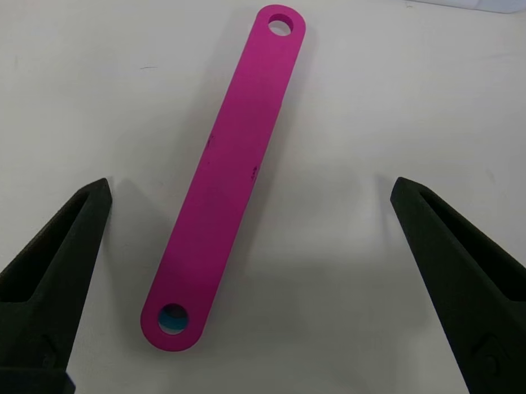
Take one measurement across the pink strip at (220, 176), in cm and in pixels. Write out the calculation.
Actual size ≈ 2.0 cm
Edges: (197, 168), (252, 188)
Apparent size = sqrt((252 - 197)^2 + (188 - 168)^2) = 59 px
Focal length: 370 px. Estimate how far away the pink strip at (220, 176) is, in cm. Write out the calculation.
Depth = focal length * actual size / apparent size = 370 * 2.0 / 59 = 12.5 cm
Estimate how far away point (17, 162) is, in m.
0.136
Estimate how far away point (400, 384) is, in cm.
12.7
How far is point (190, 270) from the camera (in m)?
0.118
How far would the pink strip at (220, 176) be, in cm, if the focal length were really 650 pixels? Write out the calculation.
Depth = focal length * actual size / apparent size = 650 * 2.0 / 59 = 22.0 cm
